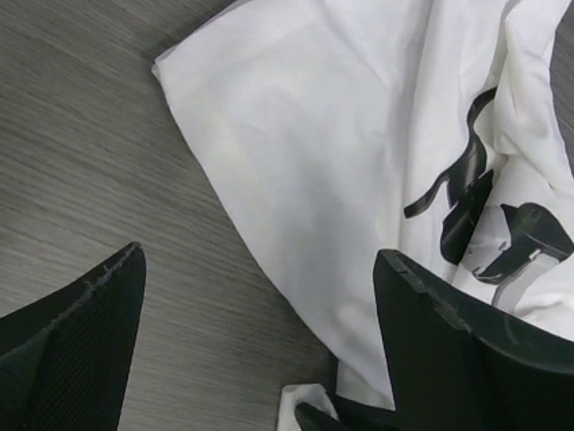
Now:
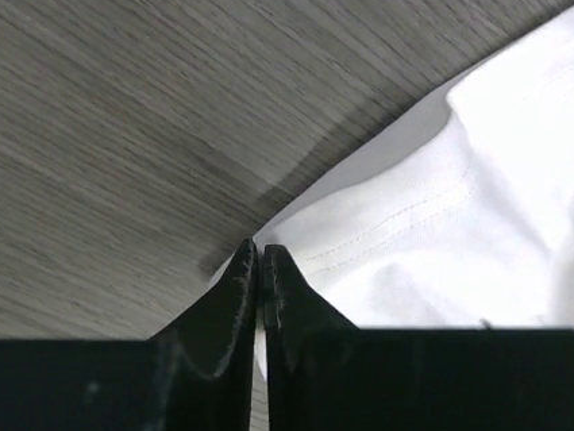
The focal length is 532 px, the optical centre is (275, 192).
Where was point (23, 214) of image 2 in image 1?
[64, 84]
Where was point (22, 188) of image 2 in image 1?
[62, 67]
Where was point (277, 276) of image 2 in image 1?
on the gripper
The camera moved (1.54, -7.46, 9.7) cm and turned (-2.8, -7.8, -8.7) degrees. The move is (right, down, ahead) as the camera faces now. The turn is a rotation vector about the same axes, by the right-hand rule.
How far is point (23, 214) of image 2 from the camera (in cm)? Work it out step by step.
Match in image 1: (64, 84)
Lens distortion: small
Without the rotation = (64, 84) rotated by (2.8, 7.8, 8.7) degrees = (162, 37)
Parallax in y = 37 - 214 = -177 px
Pixels from centre = 37 - 192 = -155 px
Depth = (focal length × move down - pixels from centre × move ahead) / parallax = (532 × (-7.46) - (-155) × 9.7) / (-177) = (-3968.72 - (-1503.5)) / (-177) = -2465.22 / (-177) = 13.9 cm
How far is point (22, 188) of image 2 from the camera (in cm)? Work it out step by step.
Match in image 1: (62, 67)
Lens distortion: small
Without the rotation = (62, 67) rotated by (2.8, 7.8, 8.7) degrees = (162, 20)
Parallax in y = 20 - 188 = -168 px
Pixels from centre = 20 - 192 = -172 px
Depth = (focal length × move down - pixels from centre × move ahead) / parallax = (532 × (-7.46) - (-172) × 9.7) / (-168) = (-3968.72 - (-1668.4)) / (-168) = -2300.32 / (-168) = 13.7 cm
